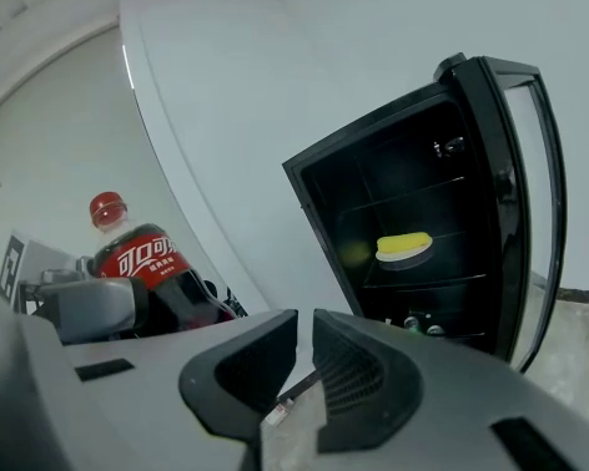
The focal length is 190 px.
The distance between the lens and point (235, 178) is 74 cm.
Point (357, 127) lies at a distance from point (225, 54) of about 91 cm.
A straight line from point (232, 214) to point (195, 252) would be 37 cm long.
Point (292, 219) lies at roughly 84 cm from the camera.
